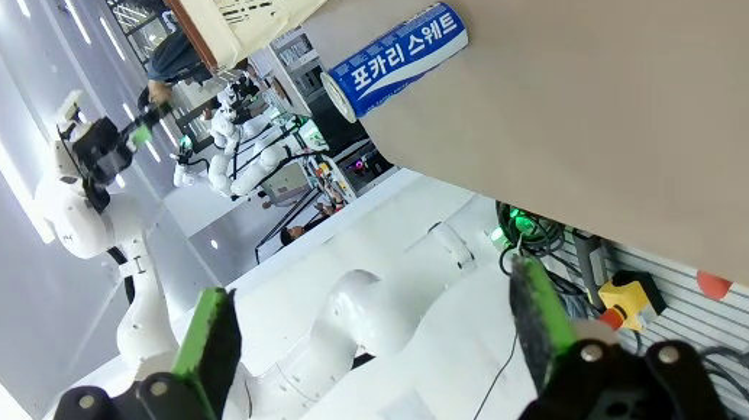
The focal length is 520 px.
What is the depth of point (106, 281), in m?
3.660
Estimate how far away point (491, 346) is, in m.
2.254
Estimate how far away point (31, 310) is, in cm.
236.7
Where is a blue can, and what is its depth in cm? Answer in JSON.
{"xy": [423, 42], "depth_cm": 45.7}
